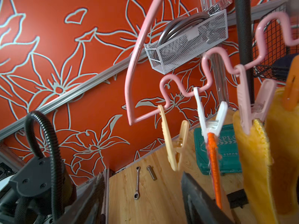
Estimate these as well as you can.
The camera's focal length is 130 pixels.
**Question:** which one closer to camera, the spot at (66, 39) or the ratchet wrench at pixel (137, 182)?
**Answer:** spot at (66, 39)

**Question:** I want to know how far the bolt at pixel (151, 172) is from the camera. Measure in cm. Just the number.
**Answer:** 55.3

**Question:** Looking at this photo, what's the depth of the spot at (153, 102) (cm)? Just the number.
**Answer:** 62.4

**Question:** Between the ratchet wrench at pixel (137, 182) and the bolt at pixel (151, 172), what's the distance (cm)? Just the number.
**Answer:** 7.2

